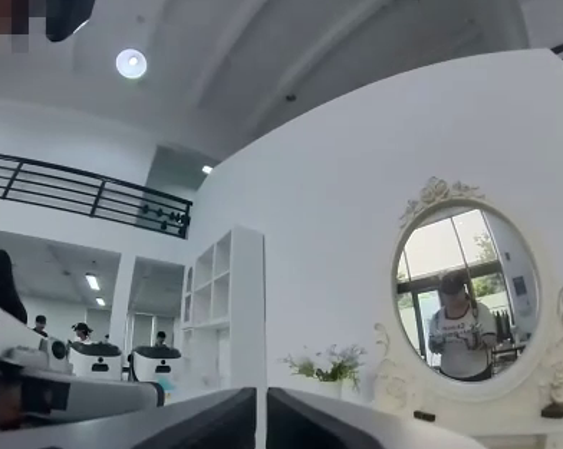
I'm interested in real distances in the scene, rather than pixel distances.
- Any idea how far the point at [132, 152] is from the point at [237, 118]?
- approx. 2.42 metres
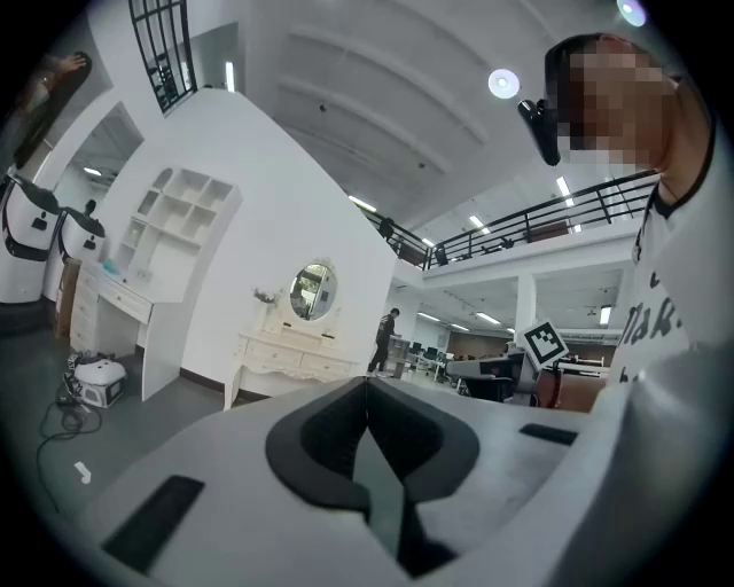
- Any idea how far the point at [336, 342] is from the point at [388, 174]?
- approx. 5.44 metres
